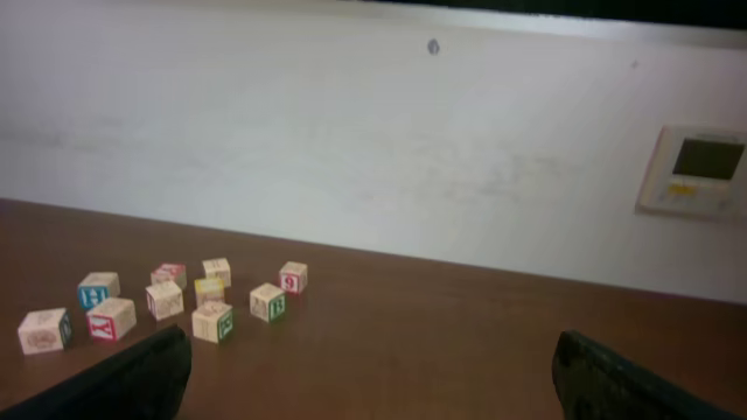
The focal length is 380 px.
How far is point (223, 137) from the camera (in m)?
0.63
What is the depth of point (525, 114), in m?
0.56
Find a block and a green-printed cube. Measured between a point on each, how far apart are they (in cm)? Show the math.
Block: pixel (44, 330), depth ≈ 36.2 cm
Green-printed cube: pixel (269, 295), depth ≈ 44.5 cm
Difference in the image plane ≈ 19.6 cm
Depth difference = 44.5 - 36.2 = 8.3 cm
Total distance = √(difference in the image plane² + depth difference²) = √(19.6² + 8.3²) = 21.3 cm
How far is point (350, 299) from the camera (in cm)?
51.2
